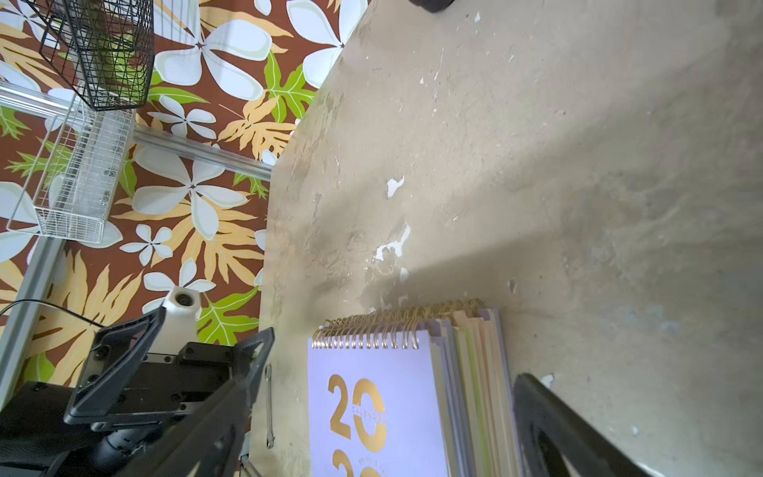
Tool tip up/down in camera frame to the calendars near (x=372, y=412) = Down.
